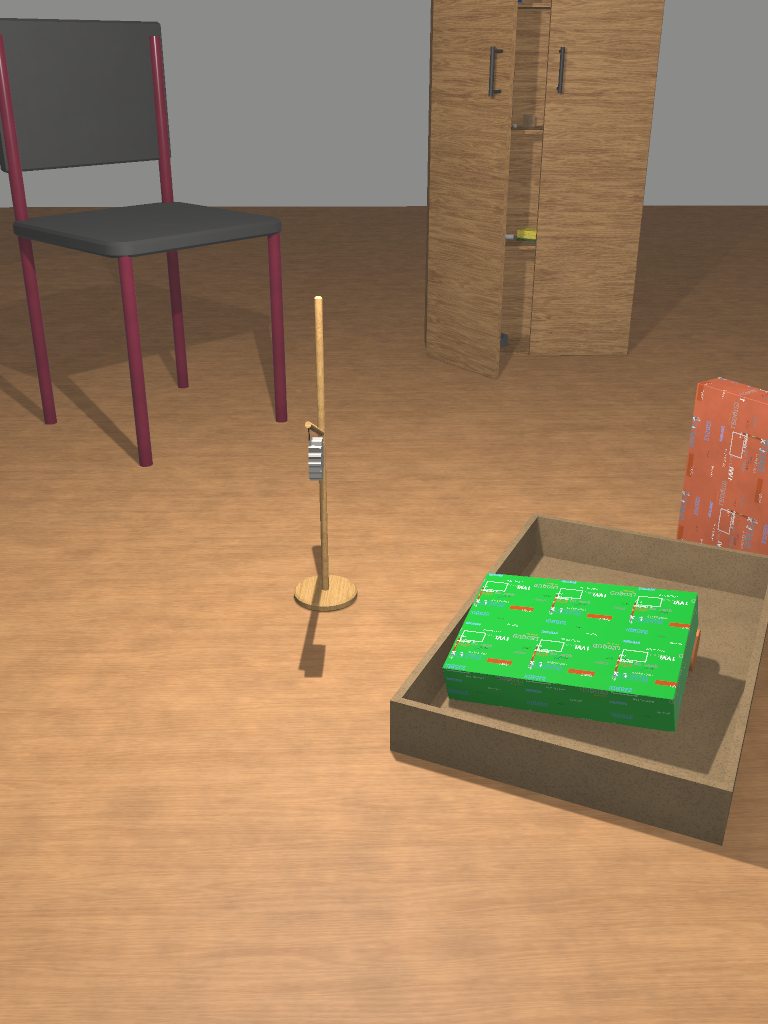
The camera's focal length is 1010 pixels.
camera depth of the gear seen at (316,459): 130 cm.
the gear seen at (316,459) to the box seen at (576,650) dist: 42 cm.
depth reading for the surface at (639,145): 264 cm.
range to the box seen at (576,650): 130 cm.
direct distance the surface at (639,145)–the surface at (596,101): 16 cm.
